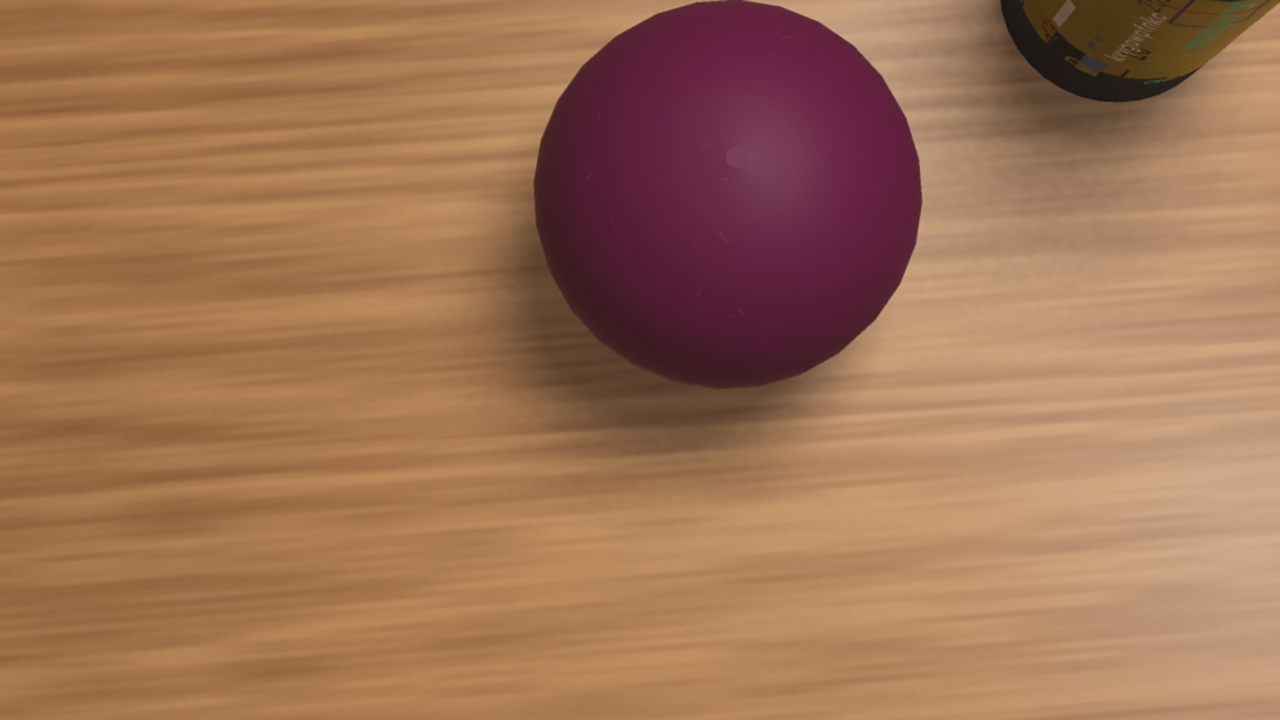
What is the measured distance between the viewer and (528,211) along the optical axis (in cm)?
35.6

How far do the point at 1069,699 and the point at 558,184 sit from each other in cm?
13.8

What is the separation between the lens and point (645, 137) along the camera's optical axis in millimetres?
293

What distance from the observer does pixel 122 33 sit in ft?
1.18

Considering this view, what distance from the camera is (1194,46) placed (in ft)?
1.04

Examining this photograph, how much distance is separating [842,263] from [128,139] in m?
0.15

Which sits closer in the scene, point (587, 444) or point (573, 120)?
point (573, 120)

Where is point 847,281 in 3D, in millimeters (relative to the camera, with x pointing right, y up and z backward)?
(33, 13, -300)

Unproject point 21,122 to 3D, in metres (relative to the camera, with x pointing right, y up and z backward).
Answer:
(-0.119, 0.046, -0.358)

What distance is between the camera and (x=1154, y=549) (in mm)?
350

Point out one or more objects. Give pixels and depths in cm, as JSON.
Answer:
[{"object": "ball", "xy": [727, 194], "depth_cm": 28.9}]

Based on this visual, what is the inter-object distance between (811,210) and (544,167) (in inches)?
1.87

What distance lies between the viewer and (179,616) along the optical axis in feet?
1.14

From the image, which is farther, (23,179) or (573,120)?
(23,179)

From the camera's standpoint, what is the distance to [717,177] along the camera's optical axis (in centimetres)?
28.9

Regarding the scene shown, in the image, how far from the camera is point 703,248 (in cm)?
29.1
